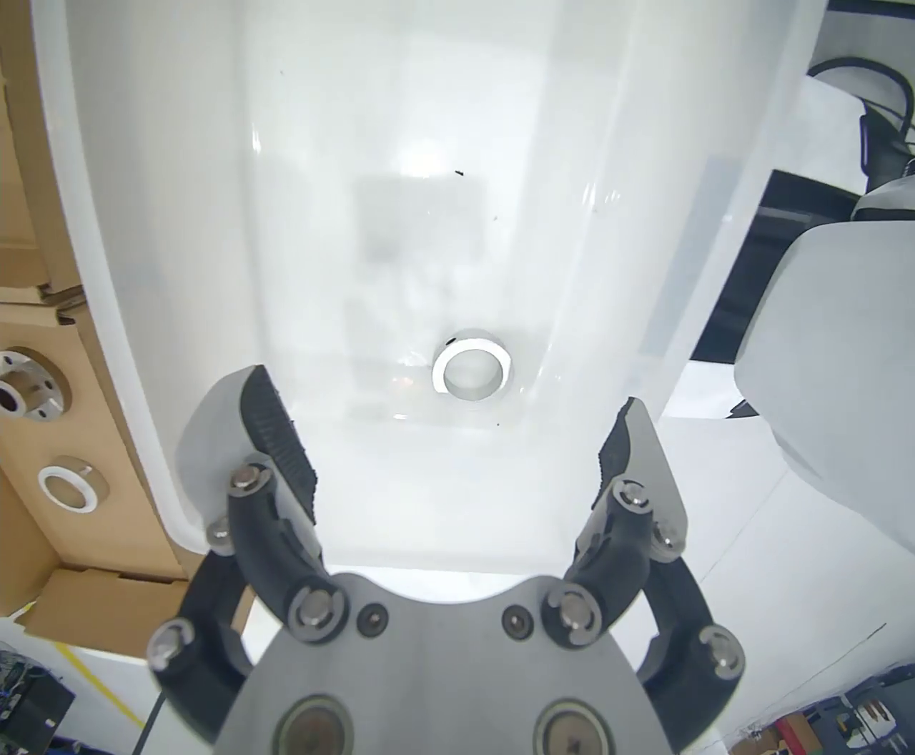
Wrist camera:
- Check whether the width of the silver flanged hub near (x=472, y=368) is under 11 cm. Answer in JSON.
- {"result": true}
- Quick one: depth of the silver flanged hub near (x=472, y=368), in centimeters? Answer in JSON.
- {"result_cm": 20.9}
